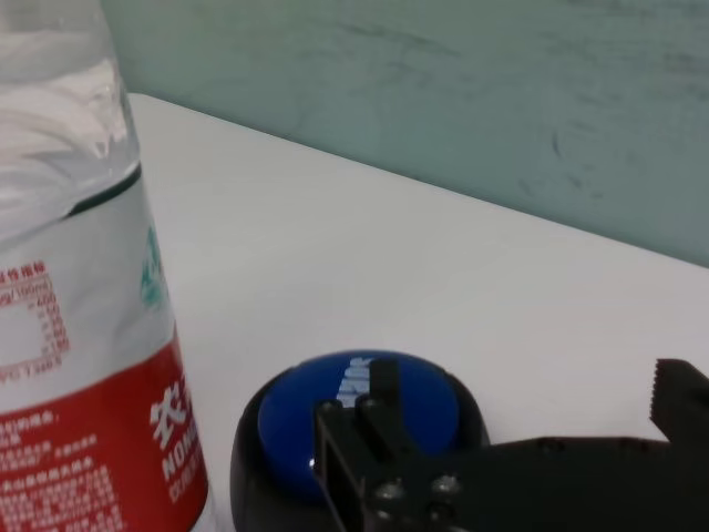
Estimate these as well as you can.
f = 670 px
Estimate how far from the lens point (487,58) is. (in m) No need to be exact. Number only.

0.41

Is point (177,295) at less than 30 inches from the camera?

yes

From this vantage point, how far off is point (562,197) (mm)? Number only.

408

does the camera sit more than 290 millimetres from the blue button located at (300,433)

no

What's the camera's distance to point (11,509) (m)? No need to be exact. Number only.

0.14

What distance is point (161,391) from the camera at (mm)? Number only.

153

